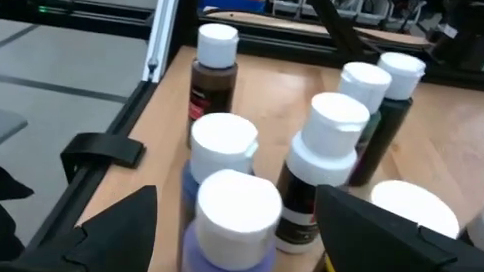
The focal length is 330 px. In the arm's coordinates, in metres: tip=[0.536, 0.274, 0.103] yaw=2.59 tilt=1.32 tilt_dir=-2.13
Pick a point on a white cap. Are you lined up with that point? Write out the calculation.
White cap: at (238, 211)
Going straight down, the gripper lands at: (234, 198)
Gap right in the picture ~ 0.000 m
Gap up in the picture ~ -0.011 m
Picture right, in the arm's axes = (cos(yaw), sin(yaw)) = (cos(2.59), sin(2.59)) = (-0.852, 0.524)
Picture up, in the arm's axes = (-sin(yaw), cos(yaw)) = (-0.524, -0.852)
Move = gap right * picture right + gap up * picture up = 0.000 * (-0.852, 0.524) + (-0.011) * (-0.524, -0.852) = (0.006, 0.009) m
New position = tip + move = (0.536, 0.274) + (0.006, 0.009) = (0.542, 0.283) m
Distance to move = sqrt(0.006**2 + 0.009**2) = 0.011 m
Lined up (within 0.02 m)? 0.011 < 0.02, so yes
